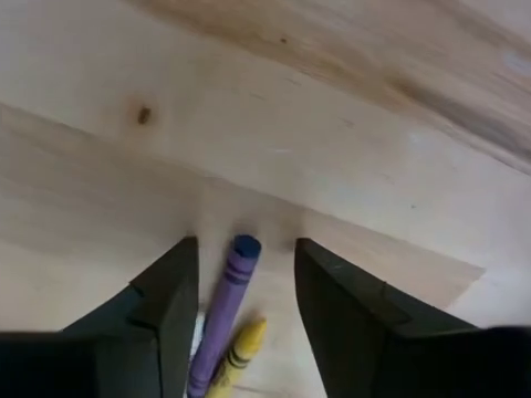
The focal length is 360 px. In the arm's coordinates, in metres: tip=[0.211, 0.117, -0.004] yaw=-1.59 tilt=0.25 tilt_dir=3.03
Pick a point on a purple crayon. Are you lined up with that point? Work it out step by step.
Purple crayon: at (242, 255)
Spot straight below the gripper: (255, 257)
Error right in the image ≈ -0.004 m
Error up in the image ≈ 0.001 m
Image right, in the arm's axes = (cos(yaw), sin(yaw)) = (cos(-1.59), sin(-1.59)) = (-0.019, -1.000)
Image up, in the arm's axes = (-sin(yaw), cos(yaw)) = (1.000, -0.019)
Move = error right · image right + error up · image up = -0.004 · (-0.019, -1.000) + 0.001 · (1.000, -0.019) = (0.001, 0.004) m
Goal = tip + move = (0.211, 0.117) + (0.001, 0.004) = (0.212, 0.121) m
Distance to move = √(0.001² + 0.004²) = 0.004 m
Lined up (within 0.02 m)? 0.004 < 0.02, so yes
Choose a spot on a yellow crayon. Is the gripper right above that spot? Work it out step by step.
Yellow crayon: at (248, 343)
Spot straight below the gripper: (255, 257)
Error right in the image ≈ 0.000 m
Error up in the image ≈ -0.040 m
Image right, in the arm's axes = (cos(yaw), sin(yaw)) = (cos(-1.59), sin(-1.59)) = (-0.019, -1.000)
Image up, in the arm's axes = (-sin(yaw), cos(yaw)) = (1.000, -0.019)
Move = error right · image right + error up · image up = 0.000 · (-0.019, -1.000) + (-0.040) · (1.000, -0.019) = (-0.040, 0.001) m
Goal = tip + move = (0.211, 0.117) + (-0.040, 0.001) = (0.171, 0.118) m
Distance to move = √((-0.040)² + 0.001²) = 0.040 m
Lined up (within 0.02 m)? 0.040 ≥ 0.02, so no
